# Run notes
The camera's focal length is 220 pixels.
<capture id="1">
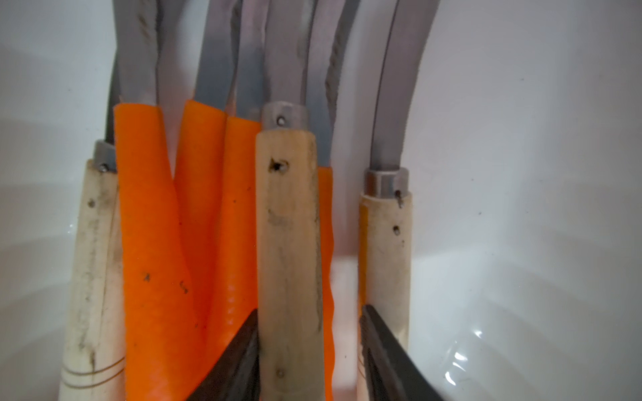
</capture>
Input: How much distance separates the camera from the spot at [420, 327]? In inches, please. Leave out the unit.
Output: 4.9
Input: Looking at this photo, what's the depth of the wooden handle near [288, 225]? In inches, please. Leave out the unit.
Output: 2.6
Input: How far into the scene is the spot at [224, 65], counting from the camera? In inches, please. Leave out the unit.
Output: 3.3
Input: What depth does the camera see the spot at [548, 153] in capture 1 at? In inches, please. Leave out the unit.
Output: 3.9
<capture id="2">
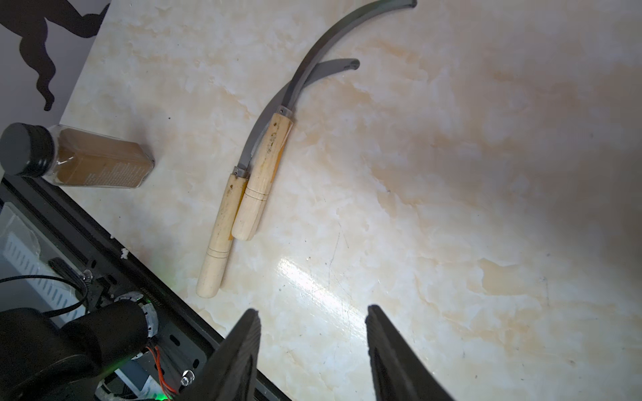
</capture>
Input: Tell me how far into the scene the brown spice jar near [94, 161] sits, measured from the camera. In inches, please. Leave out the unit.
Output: 8.3
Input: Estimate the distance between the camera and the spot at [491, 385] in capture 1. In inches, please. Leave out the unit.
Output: 4.7
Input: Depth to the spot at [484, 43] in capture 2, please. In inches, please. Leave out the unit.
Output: 8.3
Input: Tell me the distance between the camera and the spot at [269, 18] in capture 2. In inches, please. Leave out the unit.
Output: 10.2
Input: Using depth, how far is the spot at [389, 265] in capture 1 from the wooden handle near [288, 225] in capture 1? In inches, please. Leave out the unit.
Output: 1.9
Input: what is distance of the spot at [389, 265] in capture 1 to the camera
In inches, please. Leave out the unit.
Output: 3.5
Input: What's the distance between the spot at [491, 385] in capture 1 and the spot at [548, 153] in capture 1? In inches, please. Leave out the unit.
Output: 4.5
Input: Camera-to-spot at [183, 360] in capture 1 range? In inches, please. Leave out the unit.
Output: 3.1
